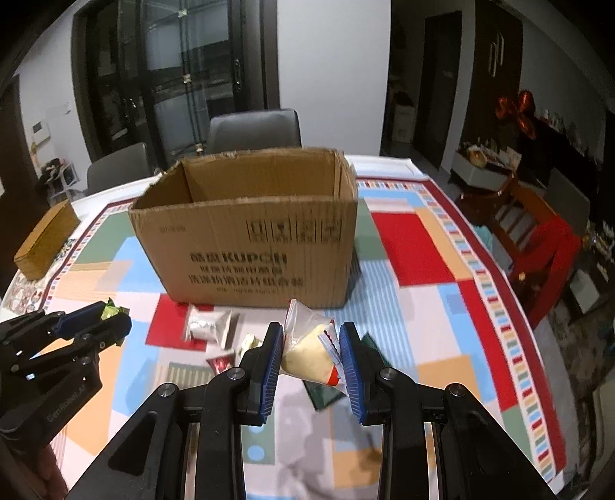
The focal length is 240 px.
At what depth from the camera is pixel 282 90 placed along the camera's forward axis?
1.028 metres

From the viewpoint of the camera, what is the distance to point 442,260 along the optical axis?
34.9 centimetres

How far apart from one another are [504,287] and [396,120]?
3382mm

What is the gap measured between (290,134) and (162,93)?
110.7 cm

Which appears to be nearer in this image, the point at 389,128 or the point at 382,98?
the point at 382,98

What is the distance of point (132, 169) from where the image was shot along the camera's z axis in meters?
0.662

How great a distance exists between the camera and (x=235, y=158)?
29.0cm

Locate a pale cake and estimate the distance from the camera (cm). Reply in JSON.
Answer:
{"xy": [309, 348], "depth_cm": 11.5}

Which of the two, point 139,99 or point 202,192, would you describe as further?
point 139,99

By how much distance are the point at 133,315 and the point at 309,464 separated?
0.308m

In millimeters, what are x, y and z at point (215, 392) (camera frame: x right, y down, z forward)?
(-30, 40, 63)

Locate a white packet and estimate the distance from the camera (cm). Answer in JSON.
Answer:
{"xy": [209, 325], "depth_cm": 24.7}

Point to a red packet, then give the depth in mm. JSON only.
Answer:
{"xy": [218, 362], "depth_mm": 223}

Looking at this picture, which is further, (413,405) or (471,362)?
(471,362)

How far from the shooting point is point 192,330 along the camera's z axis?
0.244m

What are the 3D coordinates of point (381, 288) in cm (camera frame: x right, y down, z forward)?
(9.5, 3.2, 31.1)

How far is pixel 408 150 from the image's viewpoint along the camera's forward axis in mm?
2809

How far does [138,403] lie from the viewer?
0.190 meters

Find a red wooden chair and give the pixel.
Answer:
[538, 246]

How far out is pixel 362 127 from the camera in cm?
119.7

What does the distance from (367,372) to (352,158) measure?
671 mm
